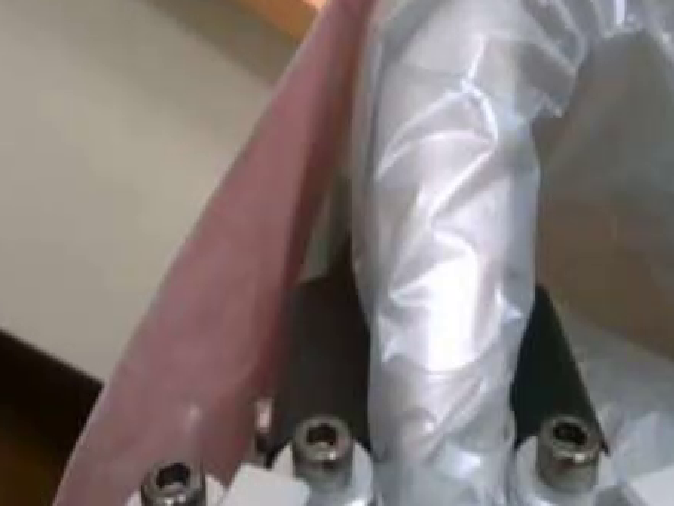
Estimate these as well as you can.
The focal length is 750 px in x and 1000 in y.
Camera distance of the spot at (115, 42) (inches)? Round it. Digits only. 10
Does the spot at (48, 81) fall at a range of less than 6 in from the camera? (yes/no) no
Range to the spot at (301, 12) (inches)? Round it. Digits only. 10
